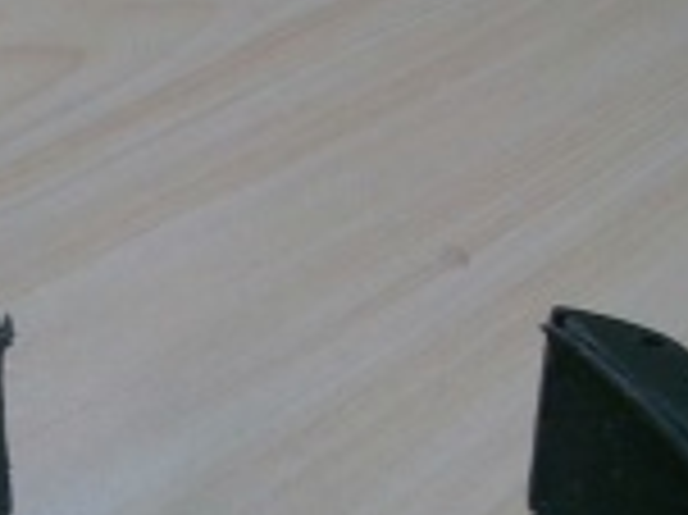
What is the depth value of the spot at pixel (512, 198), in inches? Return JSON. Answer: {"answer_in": 9.5}
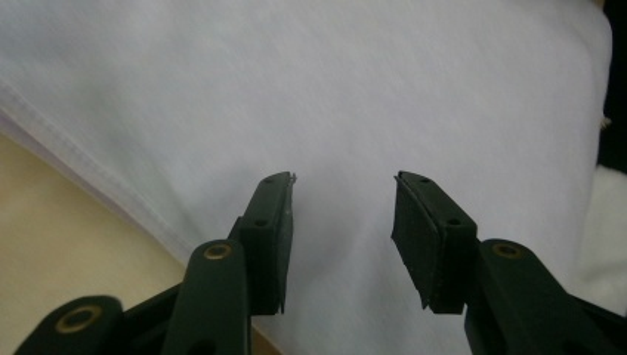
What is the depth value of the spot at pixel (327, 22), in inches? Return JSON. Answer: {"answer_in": 7.7}
